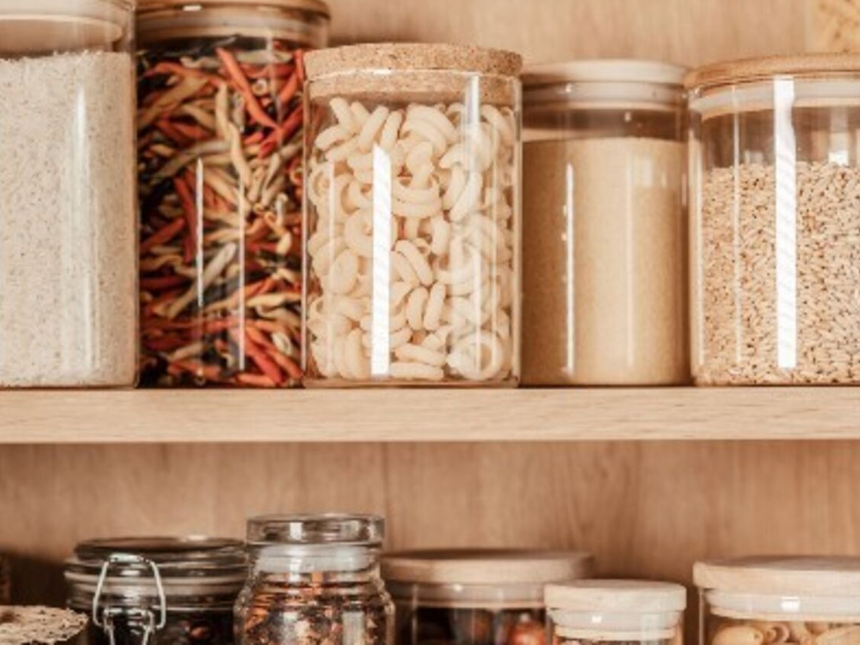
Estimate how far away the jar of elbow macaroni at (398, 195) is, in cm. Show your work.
Edges: (411, 44), (411, 386)
True size ≈ 20.6 cm
Size in the image = 386 - 44 = 342 px
Focal length ≈ 1840 px
Depth = focal length * true size / size in the image = 1840 * 20.6 / 342 = 110.8 cm
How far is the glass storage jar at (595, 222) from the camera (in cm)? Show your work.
Edges: (605, 60), (605, 386)
True size ≈ 20.7 cm
Size in the image = 386 - 60 = 326 px
Depth = focal length * true size / size in the image = 1840 * 20.7 / 326 = 116.8 cm
